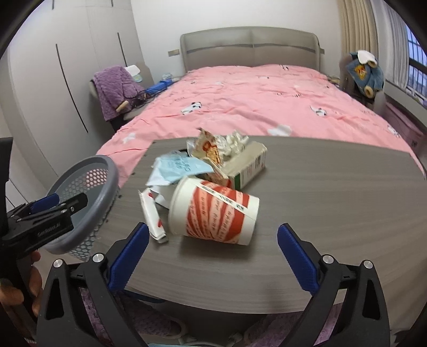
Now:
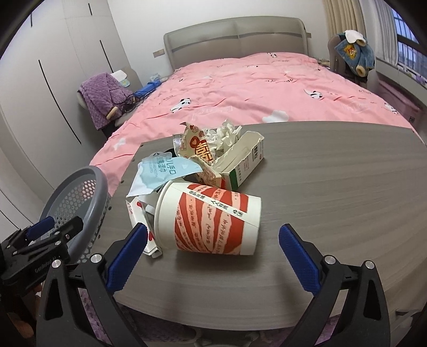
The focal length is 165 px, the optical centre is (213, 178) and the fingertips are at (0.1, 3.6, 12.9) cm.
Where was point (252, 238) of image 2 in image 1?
[249, 229]
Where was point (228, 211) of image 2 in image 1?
[232, 205]
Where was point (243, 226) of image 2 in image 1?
[243, 218]
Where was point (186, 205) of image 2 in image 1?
[199, 196]
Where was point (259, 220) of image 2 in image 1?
[256, 215]
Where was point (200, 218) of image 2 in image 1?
[209, 209]
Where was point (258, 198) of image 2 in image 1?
[257, 198]
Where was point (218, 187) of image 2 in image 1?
[225, 186]
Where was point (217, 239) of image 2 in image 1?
[221, 227]
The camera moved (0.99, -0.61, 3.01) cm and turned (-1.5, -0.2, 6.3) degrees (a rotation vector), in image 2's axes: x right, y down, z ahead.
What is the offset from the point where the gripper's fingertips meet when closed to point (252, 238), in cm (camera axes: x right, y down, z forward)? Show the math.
In image 1: (249, 229)
Lens distortion: too large to triangulate
Estimated depth ≈ 11.5 cm
Right of the camera ≈ 2.9 cm
Down from the camera ≈ 4.4 cm
Offset = (right, down, depth) - fingertips = (2.9, 4.4, 11.5) - (0.1, 3.6, 12.9) = (2.8, 0.8, -1.4) cm
Between the fingers? maybe
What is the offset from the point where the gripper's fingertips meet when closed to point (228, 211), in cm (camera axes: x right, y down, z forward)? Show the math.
In image 1: (232, 205)
Lens distortion: small
Without the rotation = (232, 205) rotated by (1.5, 0.2, -6.3) degrees = (235, 198)
Disparity in y = 198 - 211 = -13 px
Pixels from centre = 198 - 178 = 20 px
Depth = (focal length · move down - pixels from centre · move ahead) / disparity = (165 · (-0.61) - 20 · 3.01) / (-13) = (-100.65 - 60.2) / (-13) = -160.85 / (-13) = 12.4 cm
Right of the camera = (x - centre x) · depth / focal length = (228 - 213) · 12.4 / 165 = 1.1 cm
Down from the camera = (y - centre y) · depth / focal length = (211 - 178) · 12.4 / 165 = 2.5 cm
Offset = (right, down, depth) - fingertips = (1.1, 2.5, 12.4) - (0.1, 3.6, 12.9) = (1.0, -1.1, -0.5) cm
Between the fingers? maybe
